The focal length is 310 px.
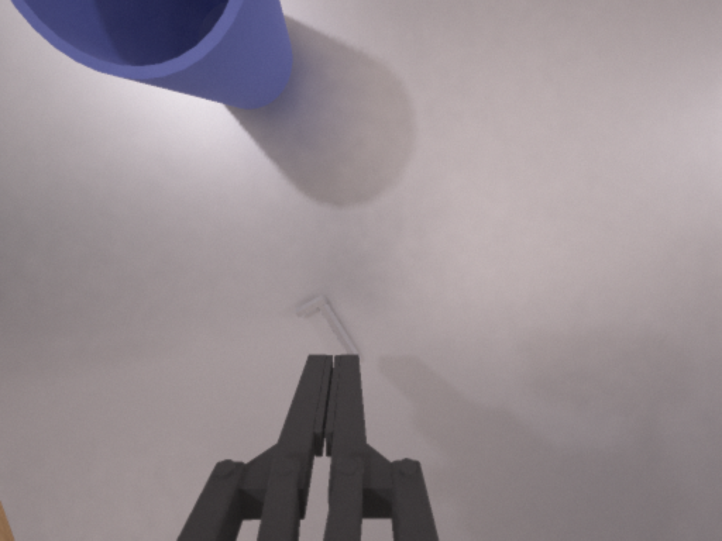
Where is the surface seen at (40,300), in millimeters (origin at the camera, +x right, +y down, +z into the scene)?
(-195, 18, 188)

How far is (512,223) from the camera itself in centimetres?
16.9

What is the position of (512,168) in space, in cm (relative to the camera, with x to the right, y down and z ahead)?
(8.0, -5.4, 16.2)

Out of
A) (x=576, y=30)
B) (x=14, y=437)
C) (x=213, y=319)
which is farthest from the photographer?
(x=14, y=437)

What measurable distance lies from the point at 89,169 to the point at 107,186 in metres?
0.012

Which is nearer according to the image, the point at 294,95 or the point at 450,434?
the point at 294,95

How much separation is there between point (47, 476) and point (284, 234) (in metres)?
0.258

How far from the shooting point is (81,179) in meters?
0.168

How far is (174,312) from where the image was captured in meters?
0.188

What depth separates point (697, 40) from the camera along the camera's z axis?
14.5cm

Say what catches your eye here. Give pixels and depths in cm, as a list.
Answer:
- cup (169, 30): 13.0 cm

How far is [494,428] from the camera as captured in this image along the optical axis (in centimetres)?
20.6

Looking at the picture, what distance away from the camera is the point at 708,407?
0.198 metres

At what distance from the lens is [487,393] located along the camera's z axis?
0.199 m

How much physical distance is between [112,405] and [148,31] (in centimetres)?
22.0

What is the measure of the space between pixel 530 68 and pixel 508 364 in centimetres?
16.3

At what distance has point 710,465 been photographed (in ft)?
0.689

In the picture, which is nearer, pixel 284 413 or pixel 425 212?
pixel 425 212
